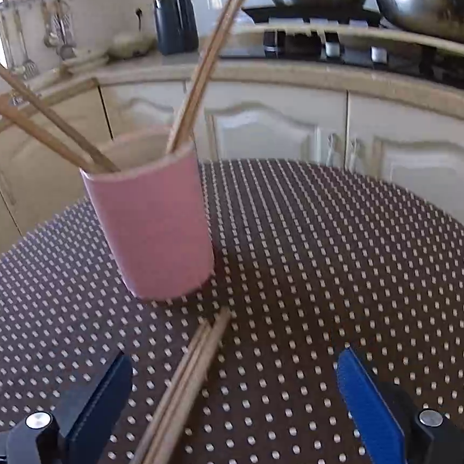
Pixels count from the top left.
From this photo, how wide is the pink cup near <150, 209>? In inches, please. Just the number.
2.9

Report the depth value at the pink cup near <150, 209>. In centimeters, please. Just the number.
20.3

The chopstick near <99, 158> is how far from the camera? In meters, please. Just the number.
0.221

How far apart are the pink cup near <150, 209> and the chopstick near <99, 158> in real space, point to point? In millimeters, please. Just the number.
66

